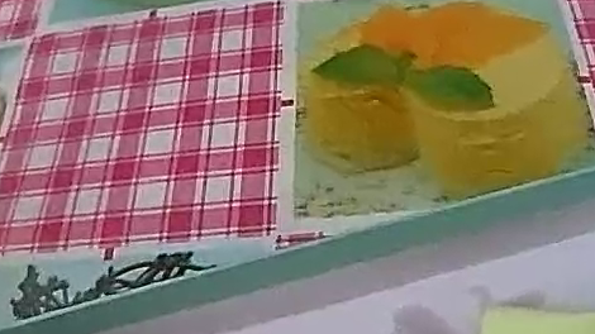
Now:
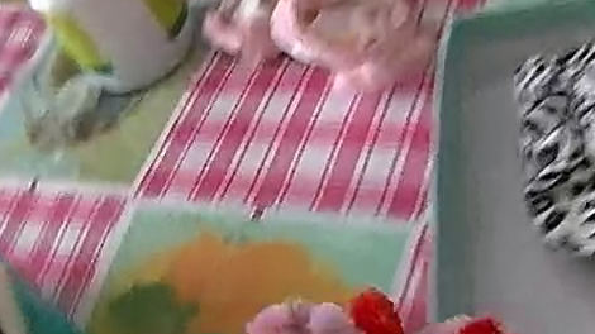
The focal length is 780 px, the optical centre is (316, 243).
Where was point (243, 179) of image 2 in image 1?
out of view
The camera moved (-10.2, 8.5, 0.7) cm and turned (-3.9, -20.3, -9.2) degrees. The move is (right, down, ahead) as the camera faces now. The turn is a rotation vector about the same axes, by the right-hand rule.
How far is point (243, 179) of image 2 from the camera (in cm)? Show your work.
Same point in image 1: out of view, so can't triangulate
Depth by eye ≈ 29.2 cm
